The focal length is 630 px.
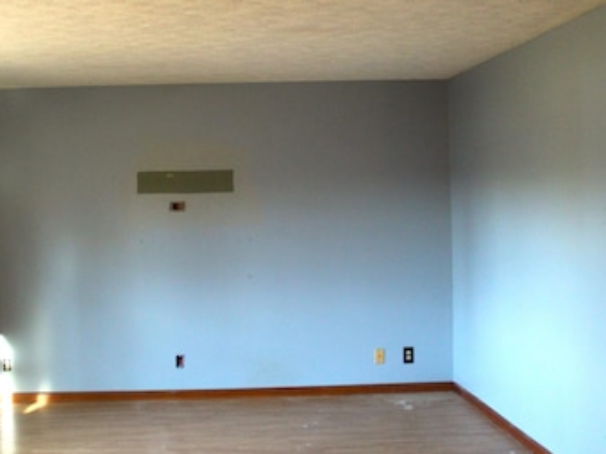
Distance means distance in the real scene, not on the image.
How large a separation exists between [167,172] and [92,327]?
1.37 metres

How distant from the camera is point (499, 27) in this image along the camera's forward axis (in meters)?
3.51

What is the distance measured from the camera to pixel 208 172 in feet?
16.1

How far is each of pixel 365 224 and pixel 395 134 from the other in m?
0.76

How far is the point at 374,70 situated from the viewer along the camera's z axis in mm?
4661

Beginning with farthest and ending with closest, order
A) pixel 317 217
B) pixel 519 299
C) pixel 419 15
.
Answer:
pixel 317 217
pixel 519 299
pixel 419 15

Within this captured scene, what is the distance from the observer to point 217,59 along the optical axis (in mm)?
3980

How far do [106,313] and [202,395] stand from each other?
1.00 metres

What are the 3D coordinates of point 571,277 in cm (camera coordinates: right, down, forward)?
(141, 27, 360)

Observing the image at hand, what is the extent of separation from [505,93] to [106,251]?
3.08 m

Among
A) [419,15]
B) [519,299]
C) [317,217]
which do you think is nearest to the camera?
[419,15]

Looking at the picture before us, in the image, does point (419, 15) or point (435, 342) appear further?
point (435, 342)

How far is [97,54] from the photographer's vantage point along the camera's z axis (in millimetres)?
3622

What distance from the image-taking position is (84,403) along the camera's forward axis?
4769mm

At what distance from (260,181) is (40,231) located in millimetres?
1790

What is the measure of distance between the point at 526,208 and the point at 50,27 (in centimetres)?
295

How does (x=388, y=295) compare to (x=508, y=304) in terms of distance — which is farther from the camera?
(x=388, y=295)

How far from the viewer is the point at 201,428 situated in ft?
14.1

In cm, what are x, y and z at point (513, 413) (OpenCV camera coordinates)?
(133, 120, 429)

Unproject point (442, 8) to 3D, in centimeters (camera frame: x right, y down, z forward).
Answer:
(65, -104, 305)

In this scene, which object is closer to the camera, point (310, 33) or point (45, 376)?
point (310, 33)

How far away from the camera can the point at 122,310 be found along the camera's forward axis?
15.9 feet

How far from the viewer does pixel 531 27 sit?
11.7ft
